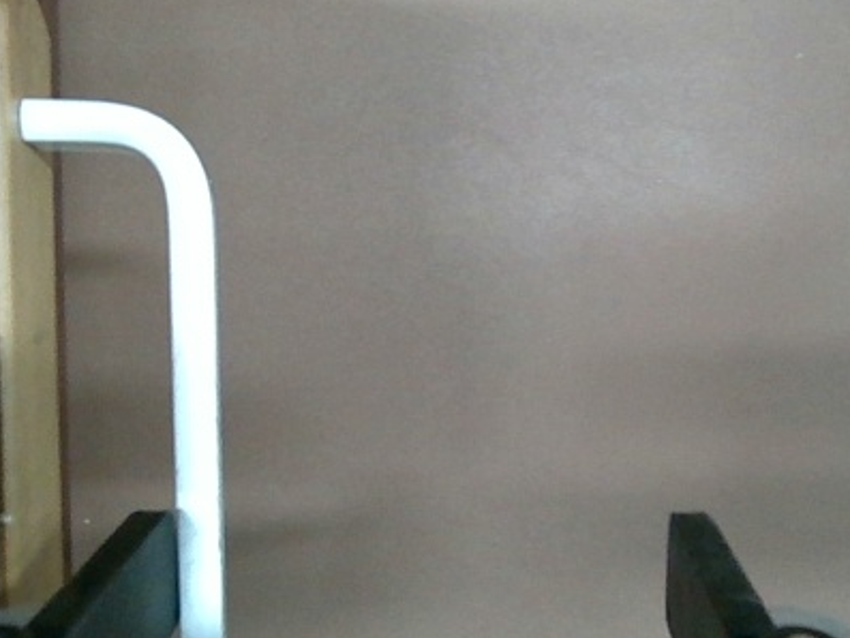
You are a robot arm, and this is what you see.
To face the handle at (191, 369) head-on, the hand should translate 0.04m left and 0.05m up.
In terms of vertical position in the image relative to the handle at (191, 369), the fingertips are further down.
